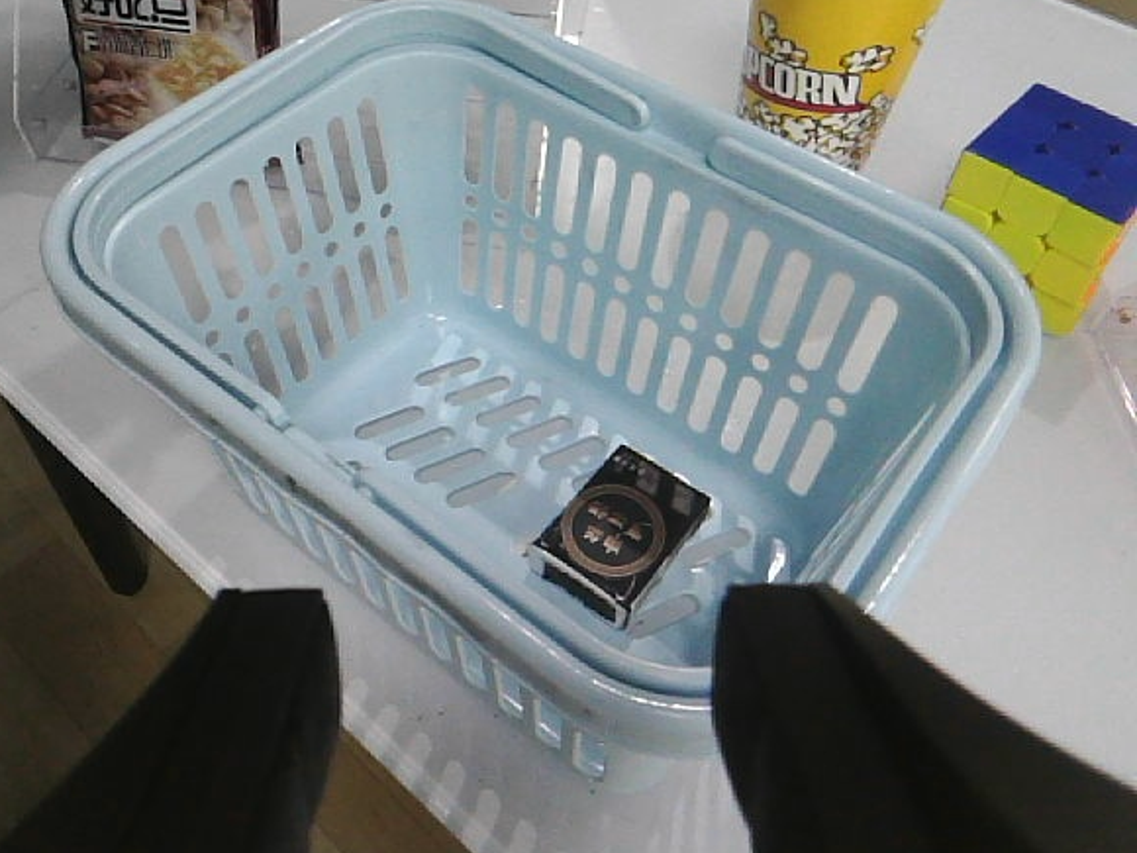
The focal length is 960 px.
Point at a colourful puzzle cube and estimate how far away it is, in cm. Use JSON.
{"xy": [1043, 181], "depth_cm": 51.1}
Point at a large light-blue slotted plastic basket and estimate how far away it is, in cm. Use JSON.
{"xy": [438, 259], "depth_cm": 53.1}
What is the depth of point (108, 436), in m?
0.519
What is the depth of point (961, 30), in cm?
76.1
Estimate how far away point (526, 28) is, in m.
0.425
